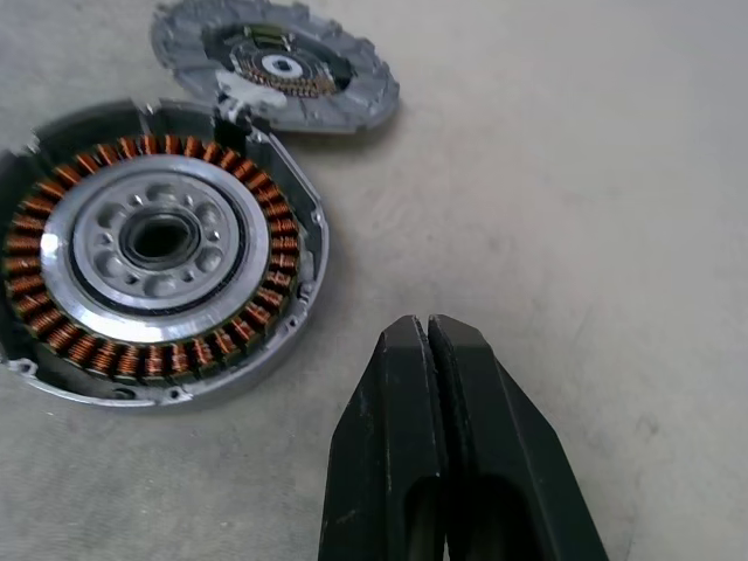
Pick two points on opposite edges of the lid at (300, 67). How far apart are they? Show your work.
True size ~ 9.2 cm
Opposite edges: (156, 53), (393, 77)
Size in the image = sqrt((393 - 156)**2 + (77 - 53)**2) = 238 px
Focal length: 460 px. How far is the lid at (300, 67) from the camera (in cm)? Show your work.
Distance from the camera = focal length * true size / size in the image = 460 * 9.2 / 238 = 17.8 cm
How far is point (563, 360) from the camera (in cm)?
16.5
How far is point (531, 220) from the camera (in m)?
0.192
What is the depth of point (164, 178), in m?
0.136
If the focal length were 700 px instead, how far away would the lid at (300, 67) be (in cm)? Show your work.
Distance from the camera = focal length * true size / size in the image = 700 * 9.2 / 238 = 27.1 cm
